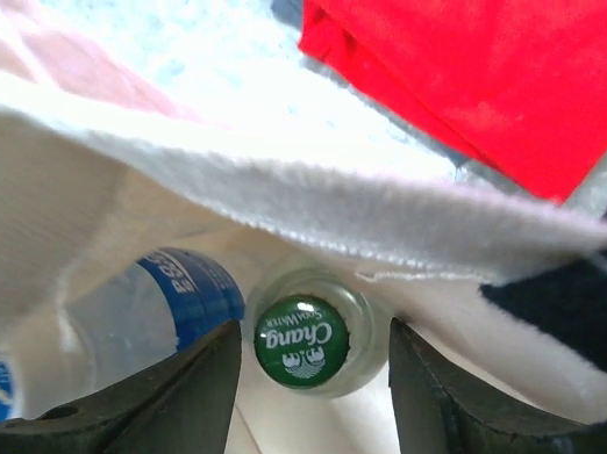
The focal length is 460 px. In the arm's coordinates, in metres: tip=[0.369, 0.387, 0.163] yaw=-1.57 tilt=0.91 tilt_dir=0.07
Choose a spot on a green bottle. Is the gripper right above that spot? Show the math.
Green bottle: at (318, 331)
Going straight down, the gripper lands at: (312, 332)
Error right in the image ≈ 0.004 m
Error up in the image ≈ 0.003 m
Image right, in the arm's axes = (cos(yaw), sin(yaw)) = (cos(-1.57), sin(-1.57)) = (0.001, -1.000)
Image up, in the arm's axes = (-sin(yaw), cos(yaw)) = (1.000, 0.001)
Move = error right · image right + error up · image up = 0.004 · (0.001, -1.000) + 0.003 · (1.000, 0.001) = (0.003, -0.004) m
New position = tip + move = (0.369, 0.387) + (0.003, -0.004) = (0.372, 0.383) m
Length of the move = √(0.003² + (-0.004)²) = 0.005 m
Lined up (within 0.02 m)? 0.005 < 0.02, so yes
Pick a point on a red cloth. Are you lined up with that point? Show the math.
Red cloth: at (530, 86)
Going straight down, the gripper lands at: (312, 332)
Error right in the image ≈ 0.103 m
Error up in the image ≈ 0.123 m
Image right, in the arm's axes = (cos(yaw), sin(yaw)) = (cos(-1.57), sin(-1.57)) = (0.001, -1.000)
Image up, in the arm's axes = (-sin(yaw), cos(yaw)) = (1.000, 0.001)
Move = error right · image right + error up · image up = 0.103 · (0.001, -1.000) + 0.123 · (1.000, 0.001) = (0.123, -0.103) m
New position = tip + move = (0.369, 0.387) + (0.123, -0.103) = (0.492, 0.284) m
Length of the move = √(0.123² + (-0.103)²) = 0.160 m
Lined up (within 0.02 m)? 0.160 ≥ 0.02, so no
